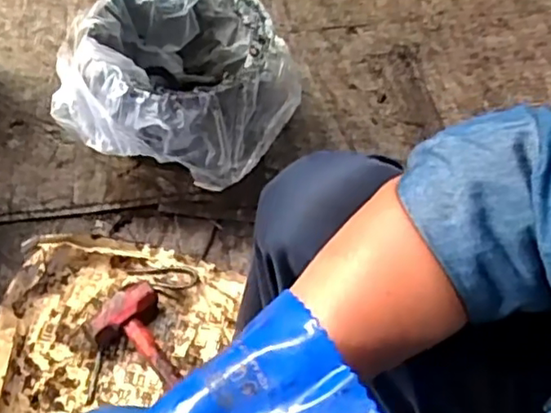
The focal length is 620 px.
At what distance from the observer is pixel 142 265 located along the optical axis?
34.94 inches

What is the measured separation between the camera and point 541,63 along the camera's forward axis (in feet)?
3.447

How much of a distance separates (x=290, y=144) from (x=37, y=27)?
0.546 metres

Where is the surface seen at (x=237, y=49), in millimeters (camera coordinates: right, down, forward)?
(-64, -255, 989)

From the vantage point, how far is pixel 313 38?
3.536 ft

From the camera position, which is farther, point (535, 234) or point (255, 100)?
point (255, 100)

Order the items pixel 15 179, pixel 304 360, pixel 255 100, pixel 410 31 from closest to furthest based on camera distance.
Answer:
pixel 304 360 → pixel 255 100 → pixel 15 179 → pixel 410 31

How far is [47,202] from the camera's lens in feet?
3.038

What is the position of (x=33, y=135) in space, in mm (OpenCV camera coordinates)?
(-406, -117, 981)

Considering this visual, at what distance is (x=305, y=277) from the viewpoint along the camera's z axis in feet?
1.204

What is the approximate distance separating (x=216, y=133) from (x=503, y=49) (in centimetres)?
50.8

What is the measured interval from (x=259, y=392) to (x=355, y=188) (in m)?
0.157

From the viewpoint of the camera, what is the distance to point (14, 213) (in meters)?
0.916

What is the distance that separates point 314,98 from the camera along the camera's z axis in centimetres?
103.5

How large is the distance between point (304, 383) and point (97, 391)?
22.24 inches

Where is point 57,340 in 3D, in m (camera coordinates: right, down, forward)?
(-0.298, 0.184, 0.822)

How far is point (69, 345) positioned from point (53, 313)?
0.053 m

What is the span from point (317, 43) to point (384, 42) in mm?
107

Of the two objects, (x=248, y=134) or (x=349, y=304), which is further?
(x=248, y=134)

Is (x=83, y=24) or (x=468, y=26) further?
(x=468, y=26)

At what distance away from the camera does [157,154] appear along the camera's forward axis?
88.1cm

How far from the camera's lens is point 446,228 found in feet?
1.146

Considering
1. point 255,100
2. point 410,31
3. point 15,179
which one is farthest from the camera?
point 410,31
